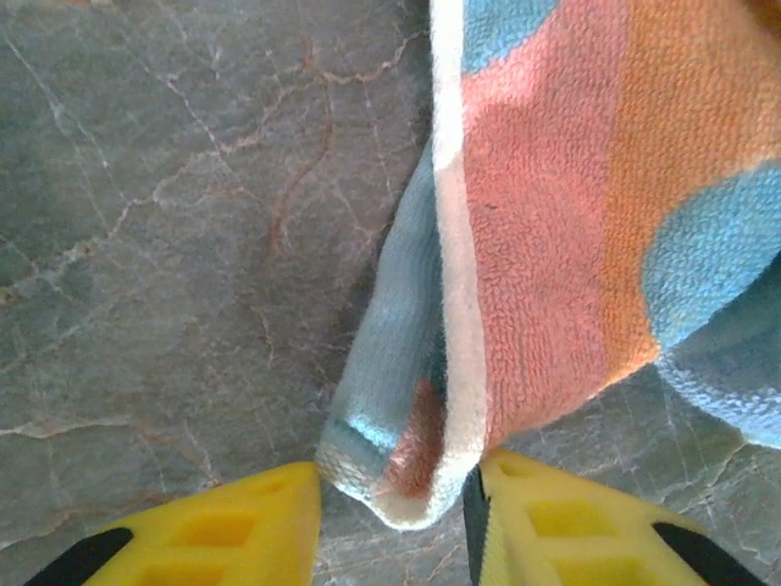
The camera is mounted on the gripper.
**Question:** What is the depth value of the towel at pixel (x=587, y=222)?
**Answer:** 0.094 metres

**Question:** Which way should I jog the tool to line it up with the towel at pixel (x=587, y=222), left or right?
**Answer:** right

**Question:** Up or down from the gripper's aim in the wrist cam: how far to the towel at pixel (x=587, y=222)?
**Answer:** up 0.044 metres

